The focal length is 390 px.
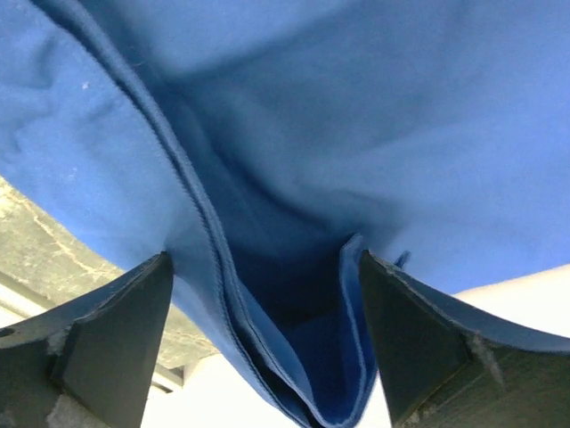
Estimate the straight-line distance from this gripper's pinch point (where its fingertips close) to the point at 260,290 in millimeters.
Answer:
118

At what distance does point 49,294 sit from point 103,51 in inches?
7.75

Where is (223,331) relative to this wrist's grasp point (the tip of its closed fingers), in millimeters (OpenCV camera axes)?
(-14, 25, -10)

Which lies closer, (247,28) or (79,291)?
(247,28)

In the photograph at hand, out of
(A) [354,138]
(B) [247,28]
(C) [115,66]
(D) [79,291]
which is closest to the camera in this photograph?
(C) [115,66]

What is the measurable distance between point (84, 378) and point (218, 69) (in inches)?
4.36

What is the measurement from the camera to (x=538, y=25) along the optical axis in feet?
0.544

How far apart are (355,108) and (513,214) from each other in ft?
0.498

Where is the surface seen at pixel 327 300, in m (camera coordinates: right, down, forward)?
(0.030, 0.062, 0.278)

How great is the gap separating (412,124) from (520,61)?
52 millimetres

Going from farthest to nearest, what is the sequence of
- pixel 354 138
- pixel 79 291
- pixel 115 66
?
pixel 79 291 > pixel 354 138 > pixel 115 66

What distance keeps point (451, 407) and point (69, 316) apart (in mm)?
79

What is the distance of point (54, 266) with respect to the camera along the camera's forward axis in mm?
221

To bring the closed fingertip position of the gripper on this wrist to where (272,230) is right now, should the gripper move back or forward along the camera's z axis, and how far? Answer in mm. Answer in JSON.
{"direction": "forward", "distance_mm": 78}

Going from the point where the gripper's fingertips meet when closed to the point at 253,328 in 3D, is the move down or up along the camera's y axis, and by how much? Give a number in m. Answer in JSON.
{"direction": "down", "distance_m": 0.023}

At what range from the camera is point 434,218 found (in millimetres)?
246

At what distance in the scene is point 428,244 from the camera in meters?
0.267

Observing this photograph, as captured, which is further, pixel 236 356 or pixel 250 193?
pixel 250 193

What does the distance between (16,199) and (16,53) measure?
0.104 meters

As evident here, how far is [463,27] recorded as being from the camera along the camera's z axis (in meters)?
0.159

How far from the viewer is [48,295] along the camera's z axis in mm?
240

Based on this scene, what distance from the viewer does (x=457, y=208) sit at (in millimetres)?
243

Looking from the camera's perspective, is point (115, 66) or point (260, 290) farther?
point (260, 290)

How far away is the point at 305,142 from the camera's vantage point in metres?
0.185

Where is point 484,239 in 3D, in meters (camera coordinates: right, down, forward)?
(0.139, 0.018, 0.274)

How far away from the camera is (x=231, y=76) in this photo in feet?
0.495

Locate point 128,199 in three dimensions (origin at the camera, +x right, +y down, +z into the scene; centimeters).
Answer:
(-5.6, -0.5, 13.6)
